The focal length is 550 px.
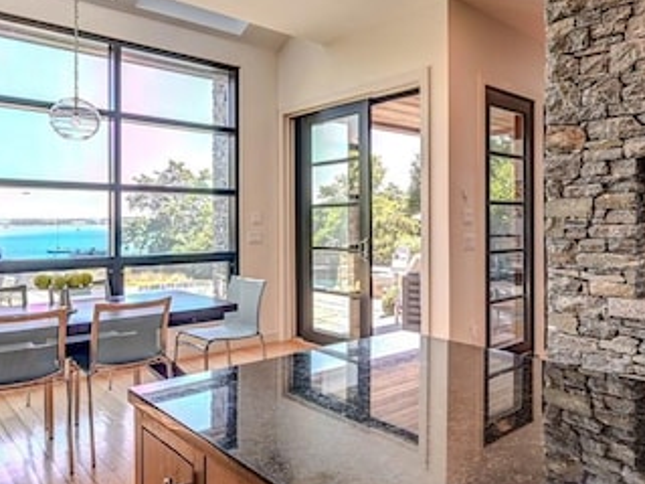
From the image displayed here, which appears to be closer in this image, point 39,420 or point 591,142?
point 591,142

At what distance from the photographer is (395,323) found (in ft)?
15.9

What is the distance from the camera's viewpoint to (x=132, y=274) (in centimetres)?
450

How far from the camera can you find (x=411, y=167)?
14.3ft

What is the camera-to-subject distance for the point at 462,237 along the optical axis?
156 inches

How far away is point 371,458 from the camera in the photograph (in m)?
0.87

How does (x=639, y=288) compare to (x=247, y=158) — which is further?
(x=247, y=158)

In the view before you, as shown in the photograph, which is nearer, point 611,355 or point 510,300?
point 611,355

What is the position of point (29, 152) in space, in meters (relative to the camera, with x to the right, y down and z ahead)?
(-2.17, -0.66, 3.99)

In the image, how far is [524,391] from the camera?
123 centimetres

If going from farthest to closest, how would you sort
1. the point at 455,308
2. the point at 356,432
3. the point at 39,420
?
the point at 455,308, the point at 39,420, the point at 356,432

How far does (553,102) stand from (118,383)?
336cm

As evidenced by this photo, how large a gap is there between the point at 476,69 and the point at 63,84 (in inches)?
122

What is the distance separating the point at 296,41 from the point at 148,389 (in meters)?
4.46

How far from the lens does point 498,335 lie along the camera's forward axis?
446cm

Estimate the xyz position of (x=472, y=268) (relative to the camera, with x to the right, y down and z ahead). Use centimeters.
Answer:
(108, 19, 405)

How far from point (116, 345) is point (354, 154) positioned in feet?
8.48

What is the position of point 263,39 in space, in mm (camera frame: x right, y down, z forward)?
(-555, -1892, 5091)

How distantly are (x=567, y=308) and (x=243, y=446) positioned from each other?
207cm

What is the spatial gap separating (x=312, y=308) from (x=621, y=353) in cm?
312

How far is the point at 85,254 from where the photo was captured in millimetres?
4252

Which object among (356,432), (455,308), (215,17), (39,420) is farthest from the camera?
(215,17)

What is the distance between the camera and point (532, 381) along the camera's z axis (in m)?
1.30
